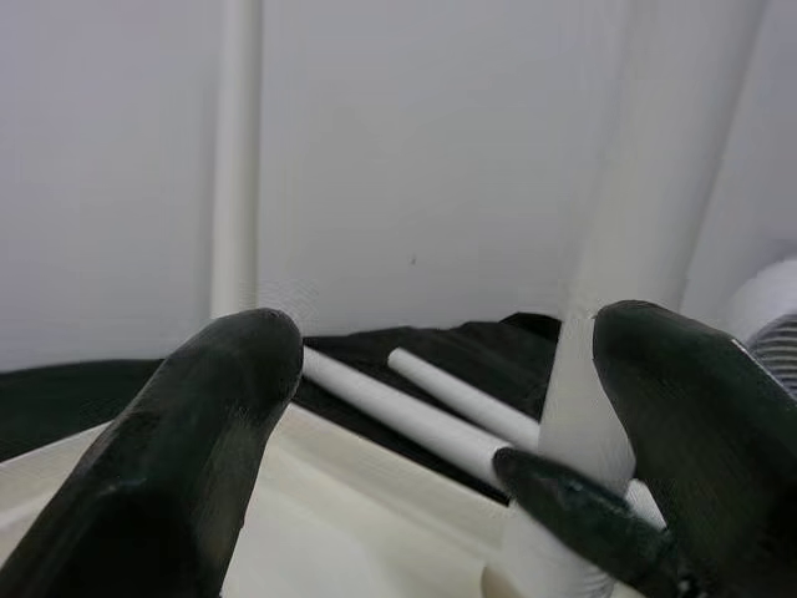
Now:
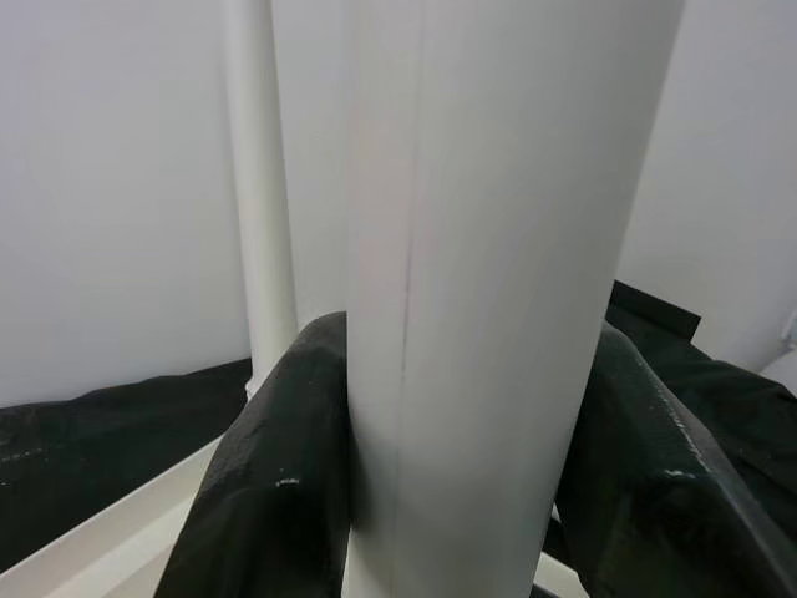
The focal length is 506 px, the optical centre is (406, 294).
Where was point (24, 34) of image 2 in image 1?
[39, 26]
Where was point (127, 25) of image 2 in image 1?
[128, 34]
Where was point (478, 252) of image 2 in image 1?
out of view
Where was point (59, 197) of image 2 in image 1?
[40, 165]
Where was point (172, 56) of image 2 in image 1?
[162, 65]
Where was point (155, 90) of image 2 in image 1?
[142, 89]
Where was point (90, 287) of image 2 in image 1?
[52, 252]
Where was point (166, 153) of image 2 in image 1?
[143, 143]
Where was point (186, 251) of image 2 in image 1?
[148, 232]
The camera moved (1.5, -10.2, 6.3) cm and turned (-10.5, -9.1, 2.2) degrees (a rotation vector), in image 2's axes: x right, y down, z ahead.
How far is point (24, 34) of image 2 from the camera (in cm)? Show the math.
Match in image 1: (39, 26)
Lens distortion: small
Corrected for the turn = (39, 26) rotated by (10.5, 9.1, -2.2) degrees = (105, -57)
Parallax in y = -57 - 34 = -91 px
Pixels from centre = -57 - 294 = -351 px
Depth = (focal length * move down - pixels from centre * move ahead) / parallax = (506 * (-10.2) - (-351) * 6.3) / (-91) = (-5161.2 - (-2211.3)) / (-91) = -2949.9 / (-91) = 32.4 cm
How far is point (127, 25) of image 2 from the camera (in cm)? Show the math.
Match in image 1: (128, 34)
Lens distortion: small
Corrected for the turn = (128, 34) rotated by (10.5, 9.1, -2.2) degrees = (189, -60)
Parallax in y = -60 - 25 = -85 px
Pixels from centre = -60 - 294 = -354 px
Depth = (focal length * move down - pixels from centre * move ahead) / parallax = (506 * (-10.2) - (-354) * 6.3) / (-85) = (-5161.2 - (-2230.2)) / (-85) = -2931 / (-85) = 34.5 cm
